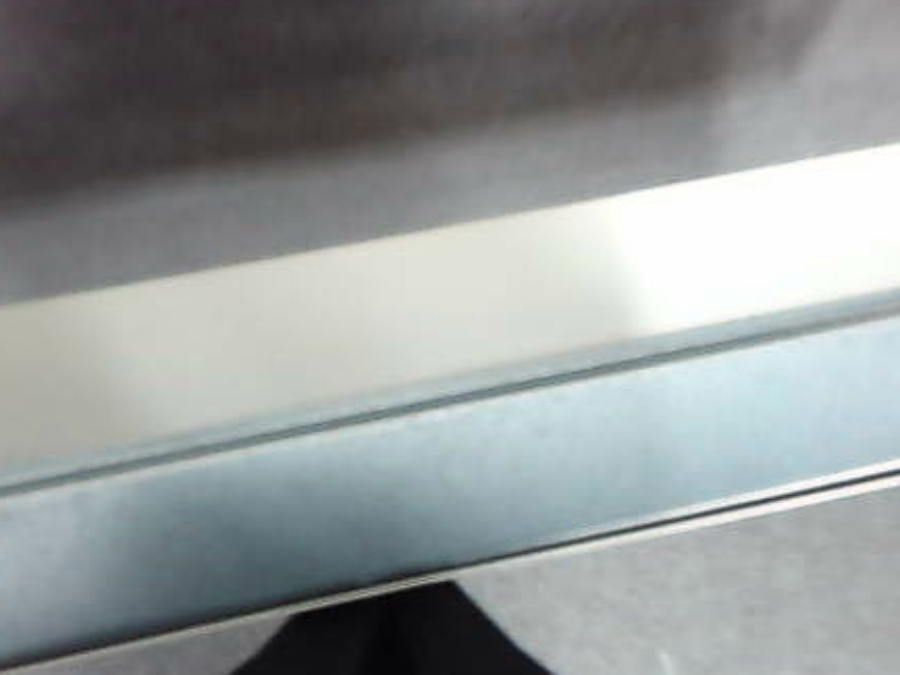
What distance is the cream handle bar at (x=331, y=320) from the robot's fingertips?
3.9 cm

